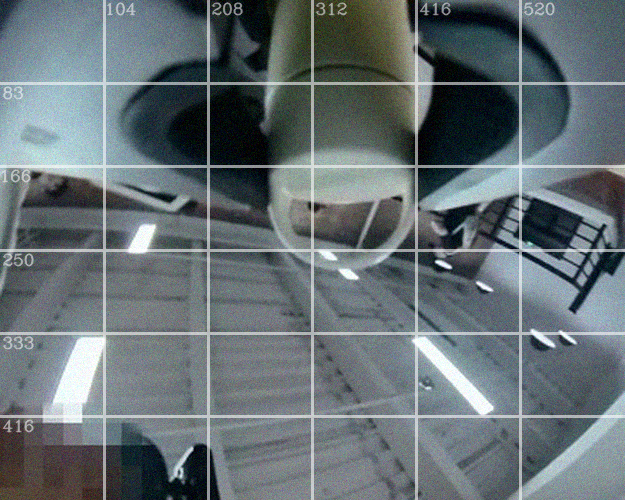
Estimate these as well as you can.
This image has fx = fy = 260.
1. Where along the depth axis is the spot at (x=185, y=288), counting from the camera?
3.34 meters
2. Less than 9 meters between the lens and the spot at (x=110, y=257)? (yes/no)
yes
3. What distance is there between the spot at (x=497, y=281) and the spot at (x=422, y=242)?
2.13 meters
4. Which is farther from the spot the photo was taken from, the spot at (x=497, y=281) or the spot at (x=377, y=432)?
the spot at (x=497, y=281)
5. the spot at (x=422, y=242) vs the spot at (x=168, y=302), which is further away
the spot at (x=422, y=242)
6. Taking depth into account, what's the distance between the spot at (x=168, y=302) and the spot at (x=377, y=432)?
2.74 meters
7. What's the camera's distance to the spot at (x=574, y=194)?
2.34 meters
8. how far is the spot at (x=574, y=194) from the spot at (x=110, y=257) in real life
6.37 meters
